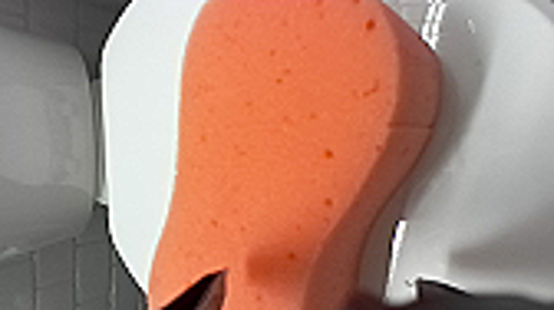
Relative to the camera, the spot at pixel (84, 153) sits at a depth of 0.383 meters.
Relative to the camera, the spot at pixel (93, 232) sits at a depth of 0.680 meters.
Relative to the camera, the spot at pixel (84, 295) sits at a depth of 0.687 meters.
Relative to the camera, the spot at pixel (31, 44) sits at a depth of 0.346 meters.
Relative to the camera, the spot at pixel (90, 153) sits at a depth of 0.389 meters.
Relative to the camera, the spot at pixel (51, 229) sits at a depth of 0.365 meters.
